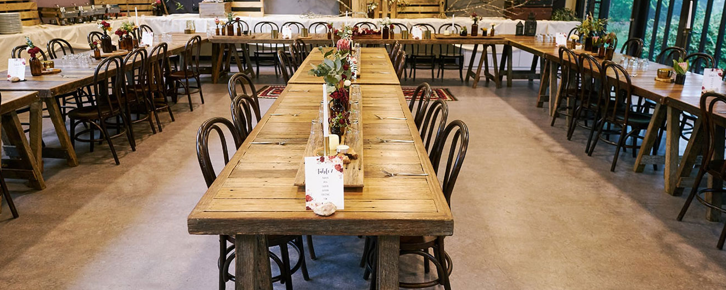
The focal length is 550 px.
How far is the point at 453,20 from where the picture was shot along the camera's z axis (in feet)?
27.2

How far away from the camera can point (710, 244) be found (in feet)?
9.27

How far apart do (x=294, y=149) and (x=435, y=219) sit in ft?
2.80

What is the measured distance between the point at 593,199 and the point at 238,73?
2259 millimetres

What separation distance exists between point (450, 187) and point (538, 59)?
7303 millimetres

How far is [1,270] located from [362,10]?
306 inches

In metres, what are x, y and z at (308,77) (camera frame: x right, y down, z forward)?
(-0.41, -0.50, 4.14)

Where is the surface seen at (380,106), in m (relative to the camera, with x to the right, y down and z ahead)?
(0.10, -0.21, 3.12)

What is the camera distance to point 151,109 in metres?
4.74

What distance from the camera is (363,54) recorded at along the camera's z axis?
18.5 feet

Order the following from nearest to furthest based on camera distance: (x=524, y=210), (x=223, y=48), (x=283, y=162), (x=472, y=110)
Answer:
(x=283, y=162) → (x=524, y=210) → (x=472, y=110) → (x=223, y=48)

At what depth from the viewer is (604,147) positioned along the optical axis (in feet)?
14.8

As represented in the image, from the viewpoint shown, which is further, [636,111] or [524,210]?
[636,111]

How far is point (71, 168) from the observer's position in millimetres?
3832

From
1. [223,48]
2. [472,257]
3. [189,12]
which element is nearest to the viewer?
[472,257]

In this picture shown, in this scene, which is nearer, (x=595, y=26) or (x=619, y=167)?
(x=619, y=167)

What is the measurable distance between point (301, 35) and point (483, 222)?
4.85 meters

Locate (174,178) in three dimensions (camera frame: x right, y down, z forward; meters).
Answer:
(-1.26, 0.22, 3.66)

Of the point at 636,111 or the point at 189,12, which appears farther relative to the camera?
the point at 189,12

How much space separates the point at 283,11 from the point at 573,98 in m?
6.57

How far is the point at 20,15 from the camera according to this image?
635 cm

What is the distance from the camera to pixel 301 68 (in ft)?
15.1

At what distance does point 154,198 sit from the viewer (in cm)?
332
